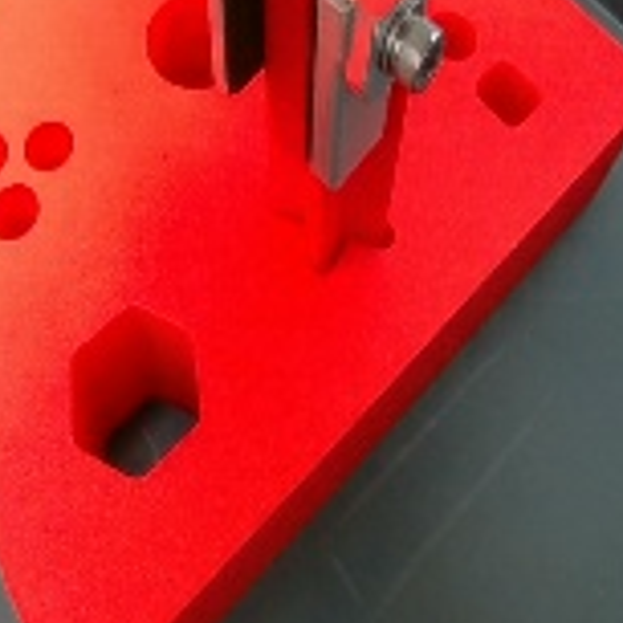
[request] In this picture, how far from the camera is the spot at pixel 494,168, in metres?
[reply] Maybe 0.199 m.
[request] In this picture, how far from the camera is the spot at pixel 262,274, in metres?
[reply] Maybe 0.178 m.
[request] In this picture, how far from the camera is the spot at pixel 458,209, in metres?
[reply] Maybe 0.193 m.
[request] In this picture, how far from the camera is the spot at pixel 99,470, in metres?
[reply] Maybe 0.155 m.
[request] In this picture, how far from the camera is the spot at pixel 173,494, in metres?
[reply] Maybe 0.155 m.
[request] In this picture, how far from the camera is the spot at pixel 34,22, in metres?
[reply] Maybe 0.205 m.
